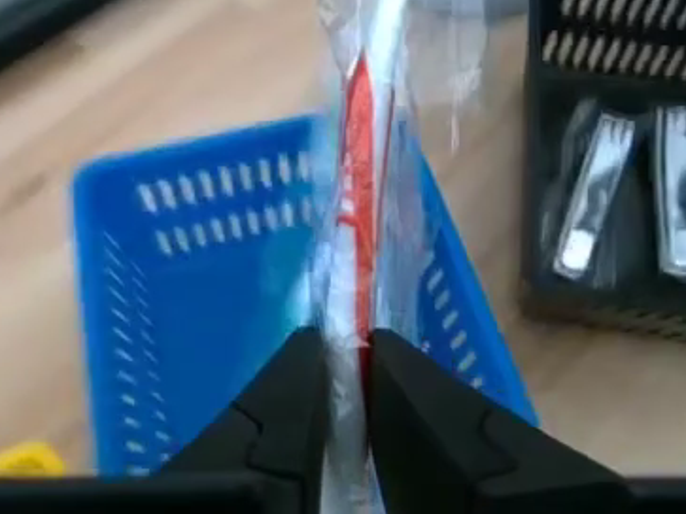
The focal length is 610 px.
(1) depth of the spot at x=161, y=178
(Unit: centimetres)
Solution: 20.3 cm.
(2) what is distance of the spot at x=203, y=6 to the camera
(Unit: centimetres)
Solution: Estimated at 31.1 cm.
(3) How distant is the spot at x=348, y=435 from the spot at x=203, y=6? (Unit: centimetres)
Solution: Straight line: 27.6 cm.
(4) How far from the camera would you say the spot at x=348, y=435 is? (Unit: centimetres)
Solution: The camera is 9.7 cm from the spot at x=348, y=435.
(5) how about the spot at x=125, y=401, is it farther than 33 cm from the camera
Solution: no
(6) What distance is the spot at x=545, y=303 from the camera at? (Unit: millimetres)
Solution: 211 mm from the camera.
